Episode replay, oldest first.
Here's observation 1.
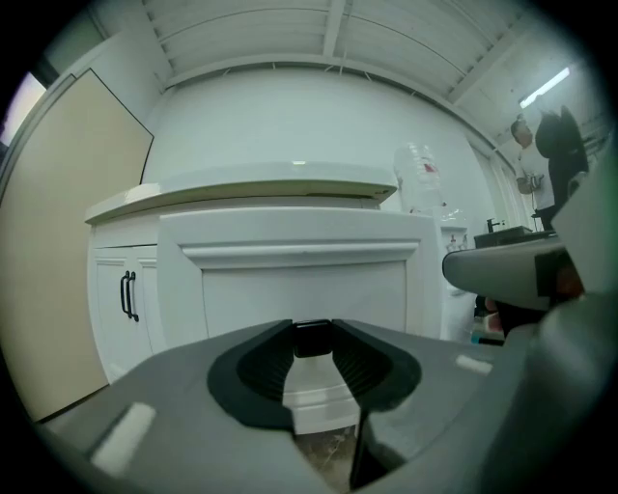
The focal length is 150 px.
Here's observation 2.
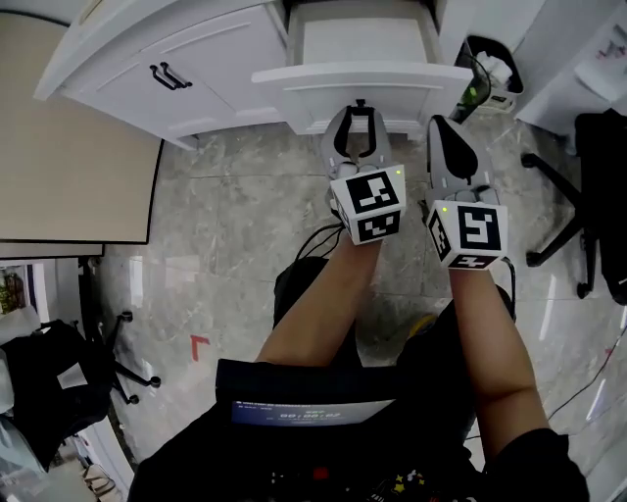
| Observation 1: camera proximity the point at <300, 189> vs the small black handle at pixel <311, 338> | small black handle at pixel <311, 338> |
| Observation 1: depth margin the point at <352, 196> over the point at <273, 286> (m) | 0.187 |
